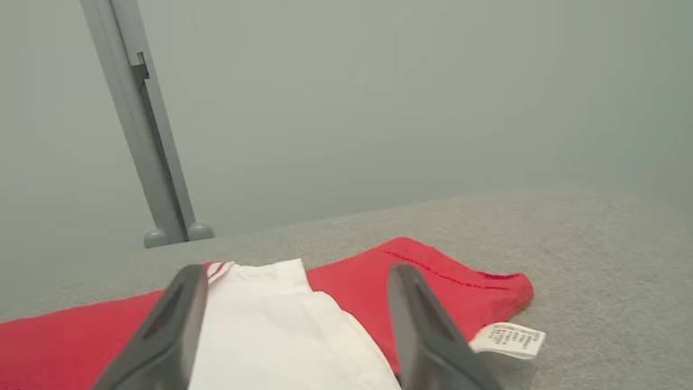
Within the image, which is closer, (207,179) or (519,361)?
(519,361)

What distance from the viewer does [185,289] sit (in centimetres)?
9.0

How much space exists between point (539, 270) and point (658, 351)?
8.1 centimetres

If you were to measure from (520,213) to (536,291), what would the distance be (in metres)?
0.12

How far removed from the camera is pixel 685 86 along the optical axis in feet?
2.41

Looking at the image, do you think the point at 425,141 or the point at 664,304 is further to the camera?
the point at 425,141

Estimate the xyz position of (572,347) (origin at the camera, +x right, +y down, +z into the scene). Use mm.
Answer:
(113, 77, 234)

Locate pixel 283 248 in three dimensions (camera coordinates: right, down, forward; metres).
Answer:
(-0.051, 0.044, 0.356)

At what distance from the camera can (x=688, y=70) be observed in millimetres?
725

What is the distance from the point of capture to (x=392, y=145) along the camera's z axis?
693 mm

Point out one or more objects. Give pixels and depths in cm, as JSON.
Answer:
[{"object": "label", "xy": [509, 338], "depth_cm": 22.2}]

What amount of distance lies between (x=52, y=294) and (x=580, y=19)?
2.355 ft

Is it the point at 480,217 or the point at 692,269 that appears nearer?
the point at 692,269

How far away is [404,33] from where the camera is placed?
63.9 cm

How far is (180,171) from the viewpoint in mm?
651

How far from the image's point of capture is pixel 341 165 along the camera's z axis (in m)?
0.69

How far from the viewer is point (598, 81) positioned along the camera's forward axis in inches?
27.87

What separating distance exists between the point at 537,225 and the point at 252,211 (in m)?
0.44
